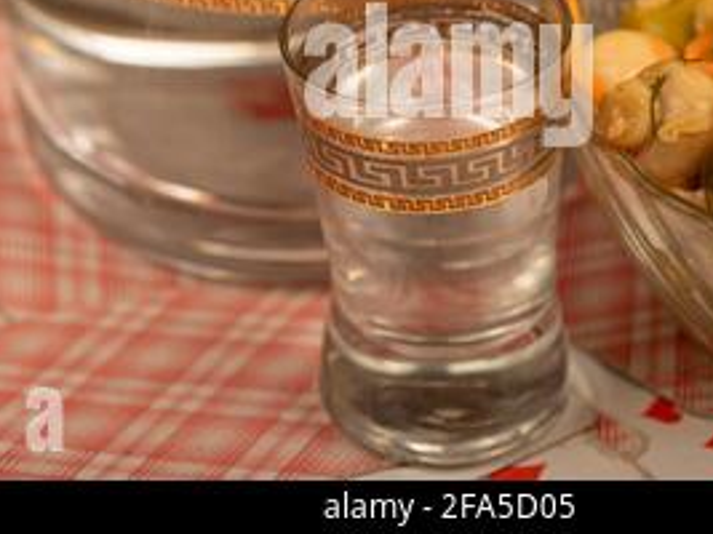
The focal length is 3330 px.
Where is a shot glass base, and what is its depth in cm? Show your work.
Pixel: (444, 399)
Opposite edges: (324, 399), (564, 396)
Size in the image = sqrt((564 - 324)^2 + (399 - 396)^2) = 240 px
Physical size ≈ 4.3 cm
Depth = focal length * physical size / size in the image = 3330 * 4.3 / 240 = 59.7 cm
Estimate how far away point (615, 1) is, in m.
0.649
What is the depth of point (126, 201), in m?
0.656
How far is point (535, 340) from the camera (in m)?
0.601
